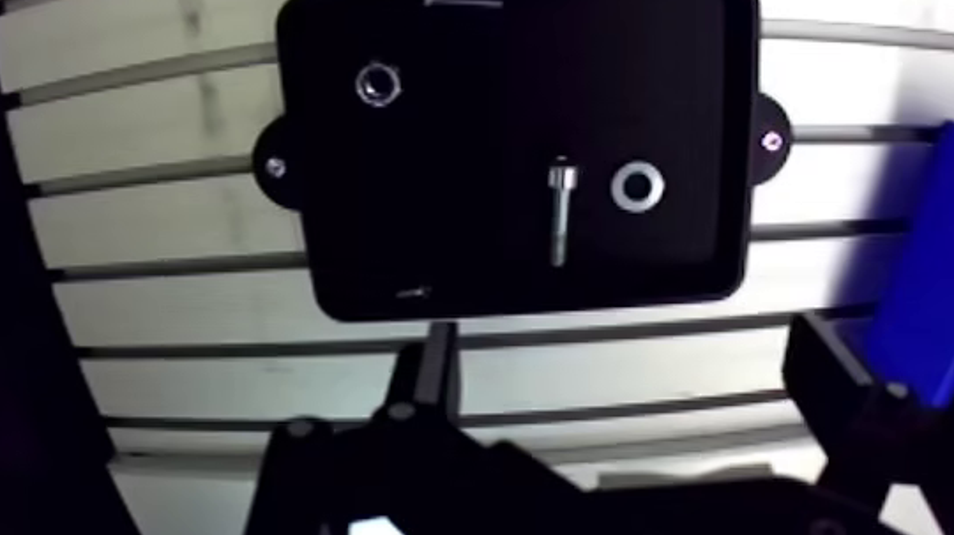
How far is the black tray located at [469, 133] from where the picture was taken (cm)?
Around 28.7 cm
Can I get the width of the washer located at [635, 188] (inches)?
Around 0.9 in
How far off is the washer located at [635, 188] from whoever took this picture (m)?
Around 0.299 m
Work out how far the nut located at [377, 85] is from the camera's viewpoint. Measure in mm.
Around 273 mm
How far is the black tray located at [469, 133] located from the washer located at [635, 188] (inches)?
Around 3.1 in
